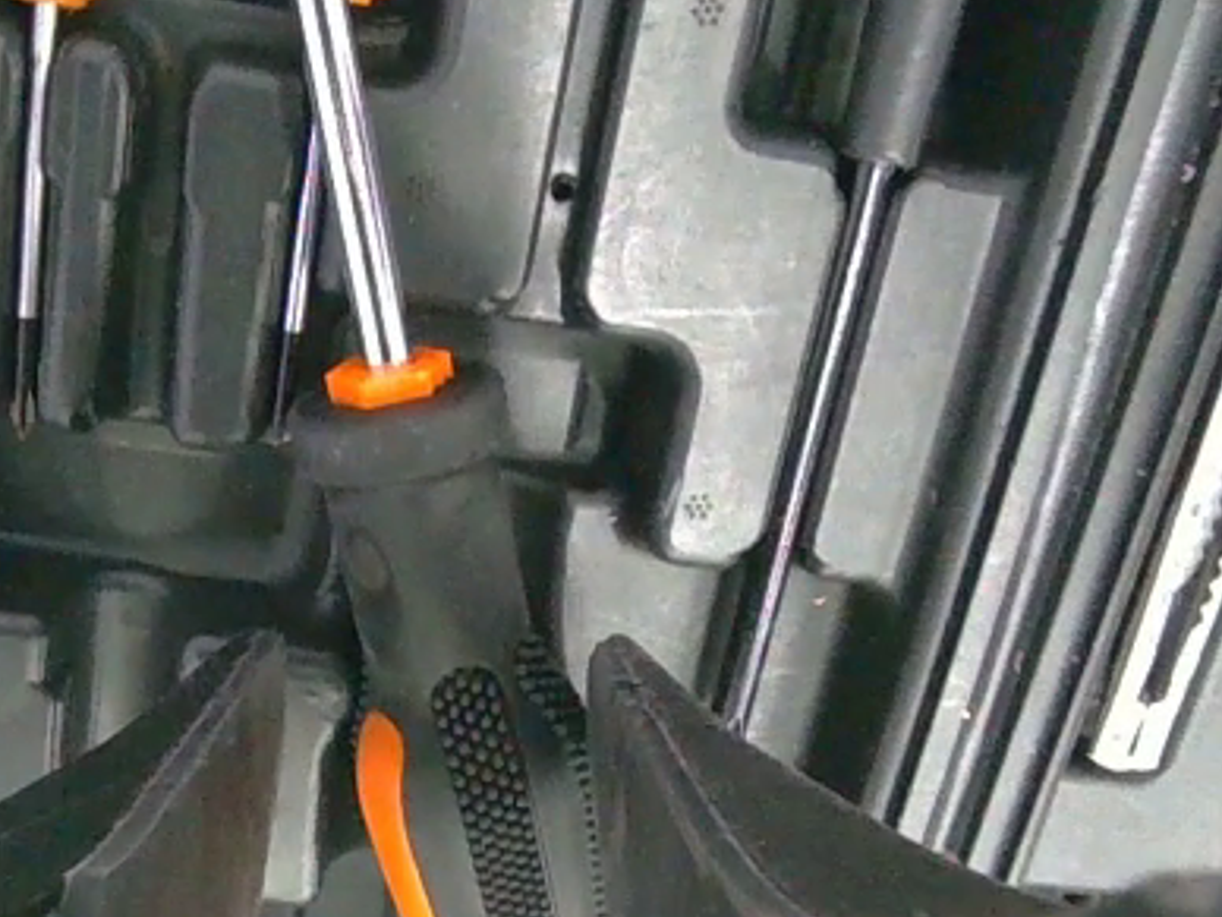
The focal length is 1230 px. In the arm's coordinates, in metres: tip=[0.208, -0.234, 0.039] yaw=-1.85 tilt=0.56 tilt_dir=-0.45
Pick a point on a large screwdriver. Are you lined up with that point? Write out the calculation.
Large screwdriver: at (470, 751)
Spot straight below the gripper: (429, 661)
Gap right in the image ≈ 0.005 m
Gap up in the image ≈ -0.009 m
Image right, in the arm's axes = (cos(yaw), sin(yaw)) = (cos(-1.85), sin(-1.85)) = (-0.276, -0.961)
Image up, in the arm's axes = (-sin(yaw), cos(yaw)) = (0.961, -0.276)
Move = gap right × image right + gap up × image up = 0.005 × (-0.276, -0.961) + (-0.009) × (0.961, -0.276) = (-0.010, -0.002) m
Target = tip + move = (0.208, -0.234) + (-0.010, -0.002) = (0.198, -0.236) m
Distance to move = √((-0.010)² + (-0.002)²) = 0.010 m
Lined up (within 0.02 m)? 0.010 < 0.02, so yes
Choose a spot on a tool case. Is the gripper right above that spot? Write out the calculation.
Tool case: at (612, 42)
Spot straight below the gripper: (429, 661)
Gap right in the image ≈ 0.020 m
Gap up in the image ≈ 0.071 m
Image right, in the arm's axes = (cos(yaw), sin(yaw)) = (cos(-1.85), sin(-1.85)) = (-0.276, -0.961)
Image up, in the arm's axes = (-sin(yaw), cos(yaw)) = (0.961, -0.276)
Move = gap right × image right + gap up × image up = 0.020 × (-0.276, -0.961) + 0.071 × (0.961, -0.276) = (0.063, -0.039) m
Target = tip + move = (0.208, -0.234) + (0.063, -0.039) = (0.271, -0.273) m
Distance to move = √(0.063² + (-0.039)²) = 0.074 m
Lined up (within 0.02 m)? 0.074 ≥ 0.02, so no
